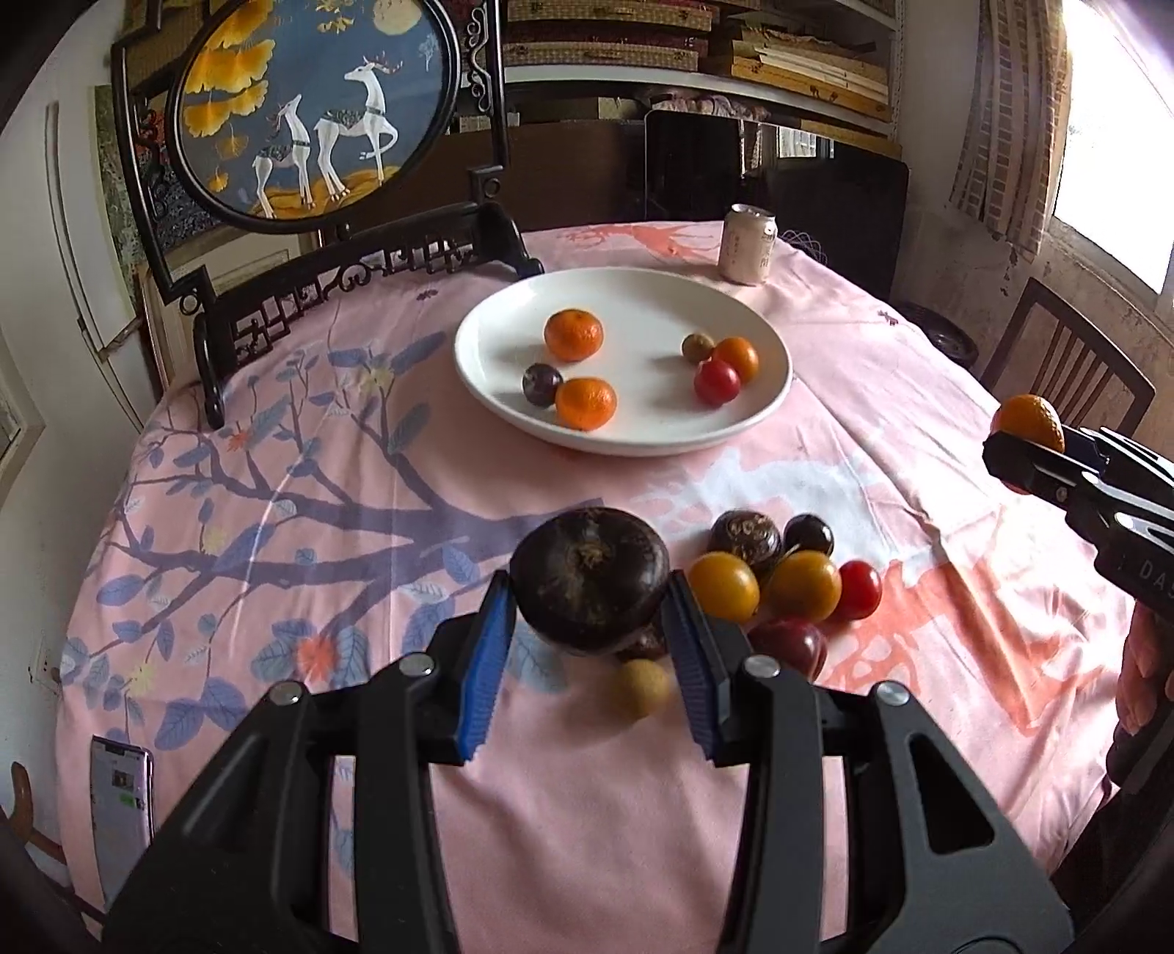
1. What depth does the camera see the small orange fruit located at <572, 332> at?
32.6 cm
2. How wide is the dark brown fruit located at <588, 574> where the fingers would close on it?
3.8 cm
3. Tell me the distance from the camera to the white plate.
40.9 cm
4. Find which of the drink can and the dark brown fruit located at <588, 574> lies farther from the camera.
the drink can
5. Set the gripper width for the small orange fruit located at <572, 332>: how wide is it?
4.4 cm
